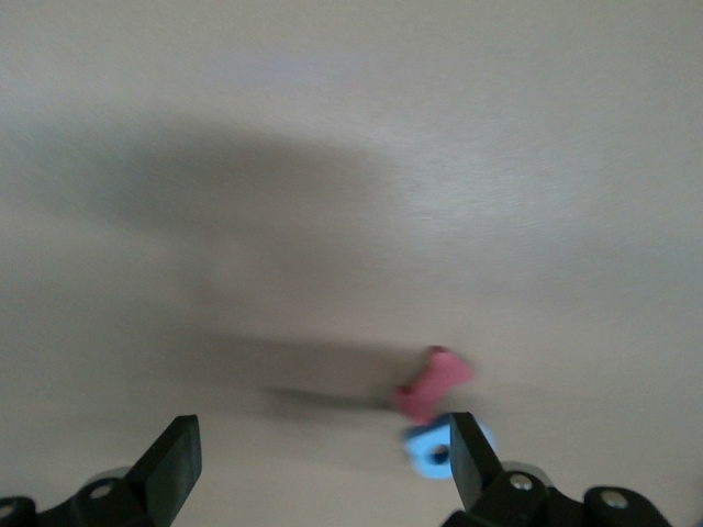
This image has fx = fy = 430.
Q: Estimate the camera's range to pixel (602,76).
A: 15.8 centimetres.
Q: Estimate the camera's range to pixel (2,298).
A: 16.6 centimetres.
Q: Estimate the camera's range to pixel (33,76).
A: 15.1 centimetres.
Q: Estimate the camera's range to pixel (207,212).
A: 16.3 centimetres.
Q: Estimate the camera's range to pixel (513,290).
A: 17.4 centimetres.
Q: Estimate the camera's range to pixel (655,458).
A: 19.2 centimetres.
